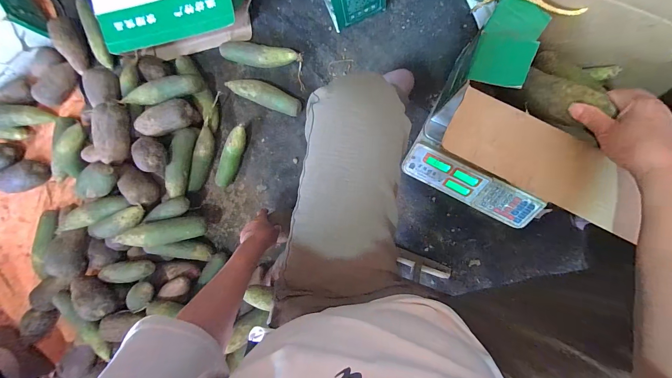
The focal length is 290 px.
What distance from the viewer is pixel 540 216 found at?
2.299 ft

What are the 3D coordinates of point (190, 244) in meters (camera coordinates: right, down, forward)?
(-0.392, 0.150, 0.780)

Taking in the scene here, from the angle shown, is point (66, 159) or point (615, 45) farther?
point (66, 159)

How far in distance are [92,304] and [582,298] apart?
980 millimetres

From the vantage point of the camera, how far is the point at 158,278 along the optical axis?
73.4cm

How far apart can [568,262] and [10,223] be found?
4.986ft

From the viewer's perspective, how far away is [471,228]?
73.9cm

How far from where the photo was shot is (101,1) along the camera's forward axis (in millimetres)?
693

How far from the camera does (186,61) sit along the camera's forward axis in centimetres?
77.5

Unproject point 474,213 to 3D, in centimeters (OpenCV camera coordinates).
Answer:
(35.2, 6.2, 73.6)

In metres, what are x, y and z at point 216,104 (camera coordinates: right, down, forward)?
(-0.318, -0.226, 0.775)

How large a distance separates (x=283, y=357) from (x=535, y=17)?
0.503 meters

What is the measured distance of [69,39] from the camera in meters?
0.795

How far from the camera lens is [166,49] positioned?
0.812m

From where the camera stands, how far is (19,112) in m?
0.817

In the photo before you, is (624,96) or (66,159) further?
(66,159)

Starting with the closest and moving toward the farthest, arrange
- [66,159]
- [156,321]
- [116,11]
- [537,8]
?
[156,321]
[537,8]
[116,11]
[66,159]

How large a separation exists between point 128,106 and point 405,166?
27.64 inches

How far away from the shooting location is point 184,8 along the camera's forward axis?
0.687 m

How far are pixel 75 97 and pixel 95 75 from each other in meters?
0.217

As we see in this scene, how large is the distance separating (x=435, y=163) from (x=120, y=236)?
0.775 m

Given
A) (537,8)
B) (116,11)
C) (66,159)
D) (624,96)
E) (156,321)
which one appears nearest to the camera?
(156,321)
